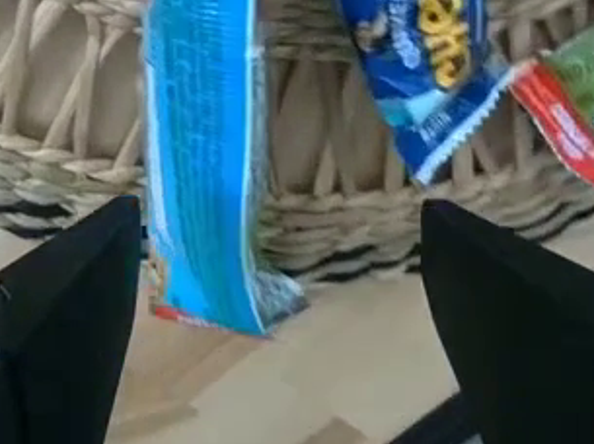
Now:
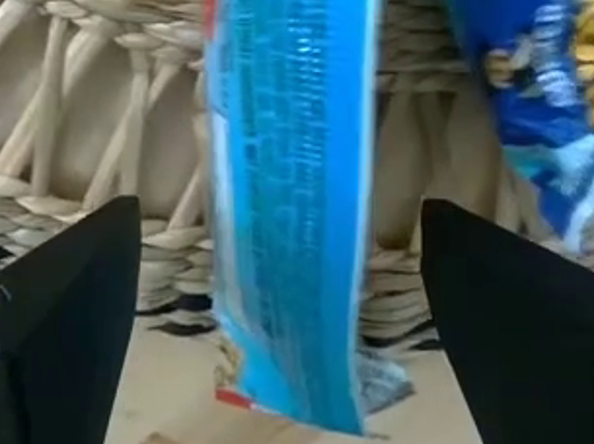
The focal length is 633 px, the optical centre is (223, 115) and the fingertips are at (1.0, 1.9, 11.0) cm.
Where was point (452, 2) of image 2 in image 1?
out of view
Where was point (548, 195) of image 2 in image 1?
[407, 138]
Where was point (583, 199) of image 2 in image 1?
[439, 146]
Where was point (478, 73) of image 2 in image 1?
[352, 40]
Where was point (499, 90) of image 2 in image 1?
[366, 53]
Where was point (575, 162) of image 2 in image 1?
[424, 112]
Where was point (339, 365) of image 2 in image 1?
[240, 275]
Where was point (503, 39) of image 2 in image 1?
[367, 14]
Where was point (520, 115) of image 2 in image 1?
[383, 74]
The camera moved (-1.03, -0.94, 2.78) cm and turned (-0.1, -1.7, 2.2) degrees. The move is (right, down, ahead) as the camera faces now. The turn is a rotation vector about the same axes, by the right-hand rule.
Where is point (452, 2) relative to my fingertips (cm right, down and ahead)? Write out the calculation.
Same point in image 1: out of view, so can't triangulate
Depth by eye ≈ 9.5 cm
Right of the camera = (x − centre x) × depth / focal length = (452 − 223) × 9.5 / 633 = 3.4 cm
Down from the camera = (y − centre y) × depth / focal length = (2 − 115) × 9.5 / 633 = -1.7 cm
Offset = (right, down, depth) − fingertips = (3.4, -1.7, 9.5) − (1.0, 1.9, 11.0) = (2.4, -3.6, -1.5) cm
Between the fingers? no
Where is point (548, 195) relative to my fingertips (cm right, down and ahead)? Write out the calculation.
Same point in image 1: (407, 138)
Lens distortion: small
Without the rotation = (407, 138) rotated by (0.1, 1.7, -2.2) degrees = (428, 130)
Parallax in x = 428 − 548 = -120 px
Pixels from centre = 428 − 223 = 205 px
Depth = (focal length × move right − pixels from centre × move ahead) / parallax = (633 × (-1.03) − 205 × 2.78) / (-120) = (-651.99 − 569.9) / (-120) = -1221.89 / (-120) = 10.2 cm
Right of the camera = (x − centre x) × depth / focal length = (548 − 223) × 10.2 / 633 = 5.2 cm
Down from the camera = (y − centre y) × depth / focal length = (195 − 115) × 10.2 / 633 = 1.3 cm
Offset = (right, down, depth) − fingertips = (5.2, 1.3, 10.2) − (1.0, 1.9, 11.0) = (4.2, -0.6, -0.8) cm
Between the fingers? maybe
